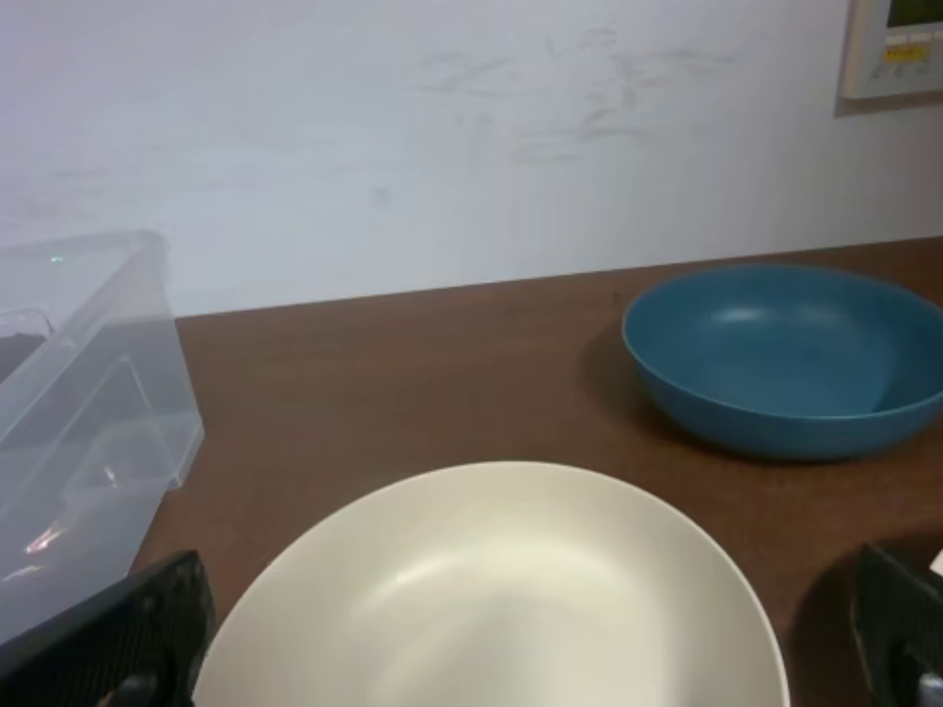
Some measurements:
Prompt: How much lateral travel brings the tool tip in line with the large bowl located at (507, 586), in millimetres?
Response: left by 5

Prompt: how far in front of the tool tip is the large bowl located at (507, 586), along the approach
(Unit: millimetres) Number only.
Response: 152

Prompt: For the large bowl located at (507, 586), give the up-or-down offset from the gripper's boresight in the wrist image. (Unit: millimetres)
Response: down by 151

